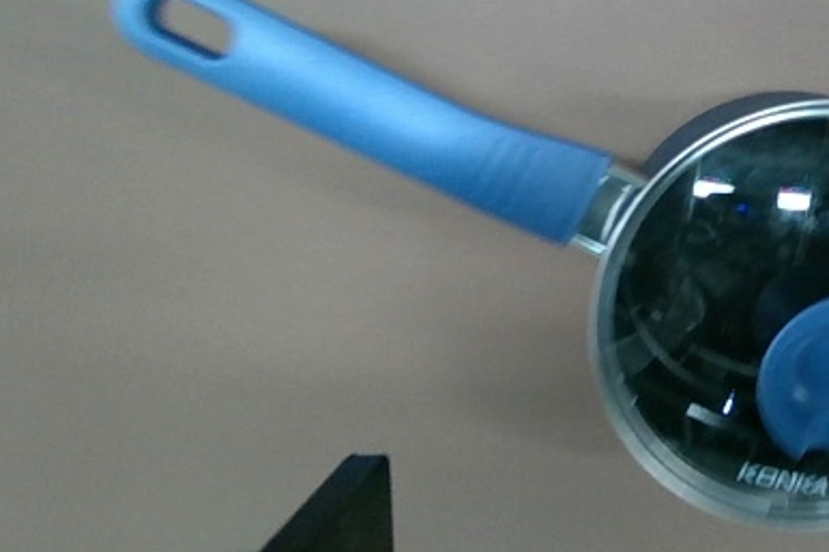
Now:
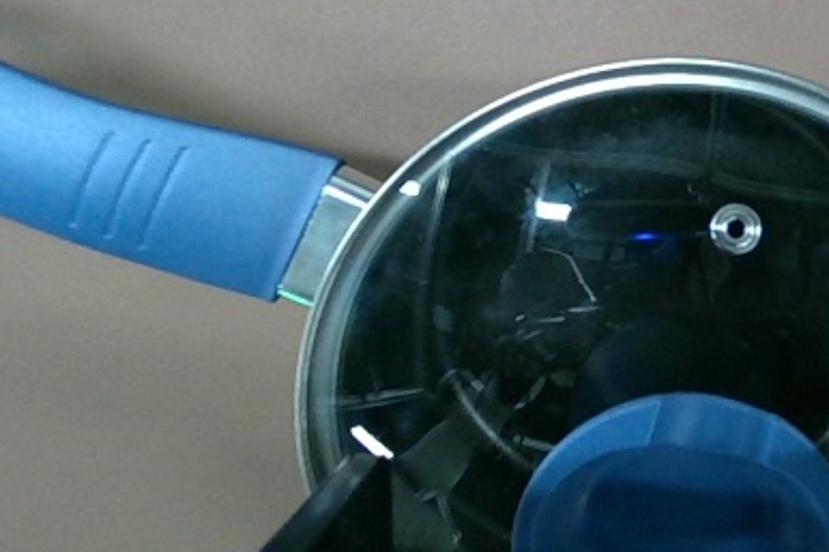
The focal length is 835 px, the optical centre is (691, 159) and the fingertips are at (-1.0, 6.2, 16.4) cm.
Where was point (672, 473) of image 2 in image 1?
out of view
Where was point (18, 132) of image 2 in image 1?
[453, 132]
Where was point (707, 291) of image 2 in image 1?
out of view
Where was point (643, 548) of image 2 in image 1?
[827, 388]
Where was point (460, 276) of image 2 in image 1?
[698, 231]
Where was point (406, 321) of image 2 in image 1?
[663, 258]
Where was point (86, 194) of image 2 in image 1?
[484, 174]
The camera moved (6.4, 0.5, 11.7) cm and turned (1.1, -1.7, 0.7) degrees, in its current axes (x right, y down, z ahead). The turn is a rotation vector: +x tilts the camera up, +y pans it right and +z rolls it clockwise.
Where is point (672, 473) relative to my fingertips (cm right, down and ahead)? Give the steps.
Same point in image 1: out of view, so can't triangulate
Estimated depth ~ 14.7 cm
Right of the camera = (x - centre x) * depth / focal length = (672 - 691) * 14.7 / 835 = -0.3 cm
Down from the camera = (y - centre y) * depth / focal length = (473 - 159) * 14.7 / 835 = 5.5 cm
Offset = (right, down, depth) - fingertips = (-0.3, 5.5, 14.7) - (-1.0, 6.2, 16.4) = (0.7, -0.7, -1.7) cm
Between the fingers? yes
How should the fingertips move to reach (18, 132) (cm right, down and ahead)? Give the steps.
Same point in image 1: (453, 132)
Lens distortion: small
Without the rotation = (453, 132) rotated by (-1.1, 1.7, -0.7) degrees = (479, 151)
Shift in x = 479 - 18 = 461 px
Pixels from centre = 479 - 691 = -212 px
Depth = (focal length * move right - pixels from centre * move ahead) / shift = (835 * 6.4 - (-212) * 11.7) / 461 = (5344 - (-2480.4)) / 461 = 7824.4 / 461 = 17.0 cm
Right of the camera ~ -13.9 cm
Down from the camera ~ -0.6 cm
Offset = (right, down, depth) - fingertips = (-13.9, -0.6, 17.0) - (-1.0, 6.2, 16.4) = (-12.9, -6.8, 0.6) cm
Between the fingers? no
